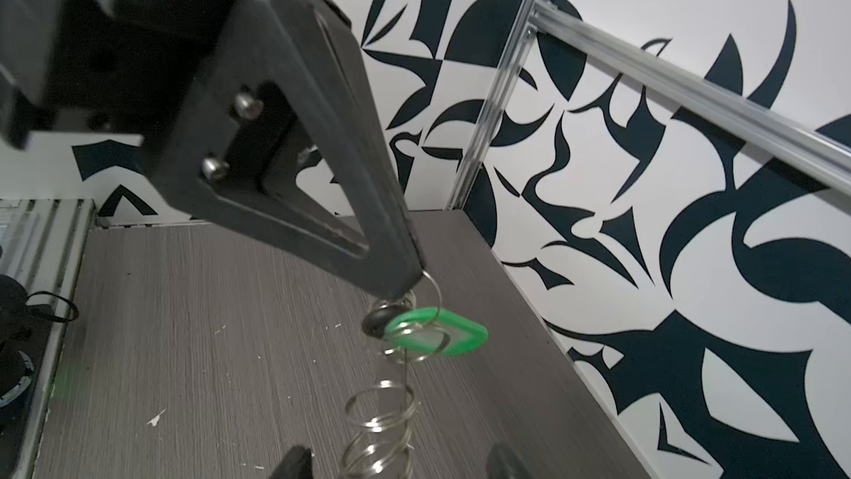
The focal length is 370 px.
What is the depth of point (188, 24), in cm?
8.5
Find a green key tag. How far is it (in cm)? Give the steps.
Pixel: (466, 332)
Endpoints: (433, 352), (440, 310)
Size in the image = sqrt((440 - 433)**2 + (352 - 310)**2) = 43 px
Real size ~ 1.4 cm
Distance = focal length * real size / size in the image = 370 * 1.4 / 43 = 12.0 cm
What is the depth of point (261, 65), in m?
0.093
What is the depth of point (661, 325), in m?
0.545
